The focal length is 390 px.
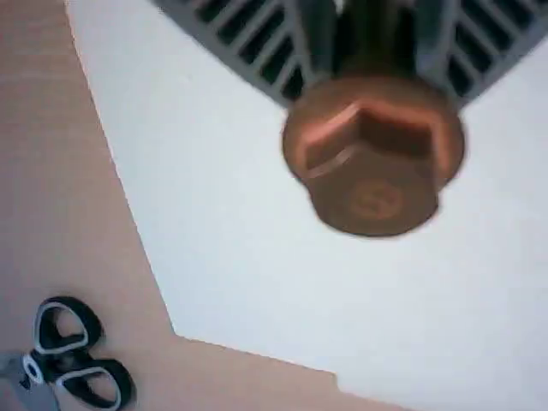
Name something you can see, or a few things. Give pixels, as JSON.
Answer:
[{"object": "copper bolt", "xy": [372, 163]}]

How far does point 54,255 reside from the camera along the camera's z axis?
0.654ft

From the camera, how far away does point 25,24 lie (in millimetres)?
221

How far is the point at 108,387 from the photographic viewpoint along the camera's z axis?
193mm

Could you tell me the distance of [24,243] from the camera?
7.61 inches

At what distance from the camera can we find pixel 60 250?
0.662ft
